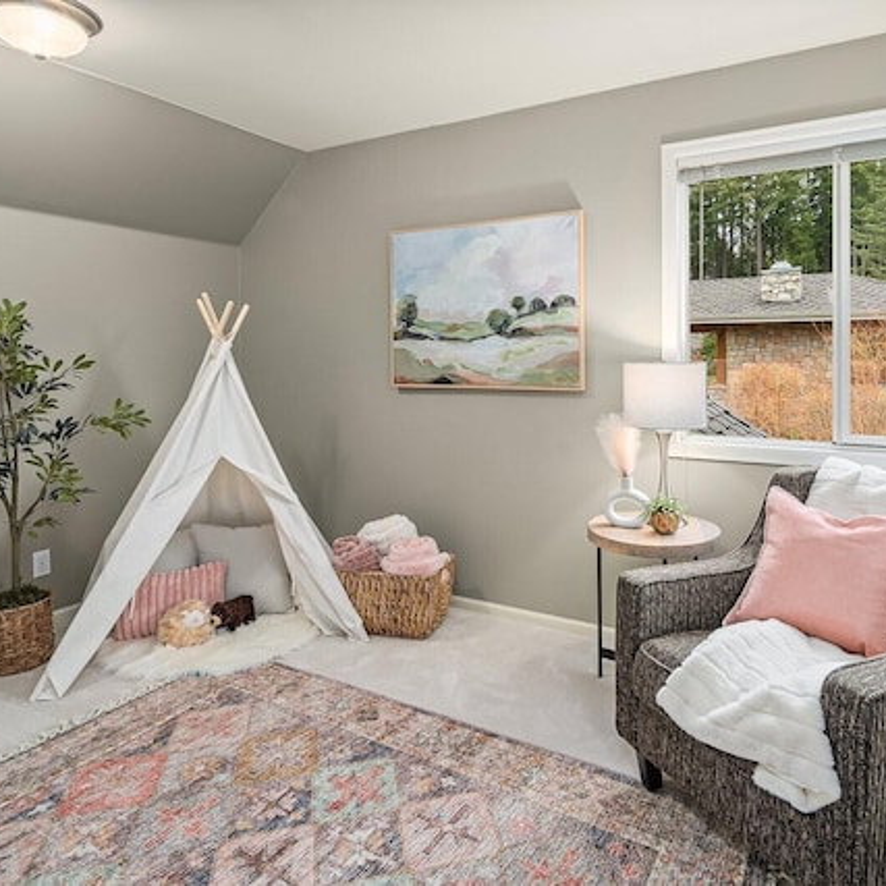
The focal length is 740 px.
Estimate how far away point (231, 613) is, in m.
3.50
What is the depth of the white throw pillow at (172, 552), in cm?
359.2
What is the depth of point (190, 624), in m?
3.28
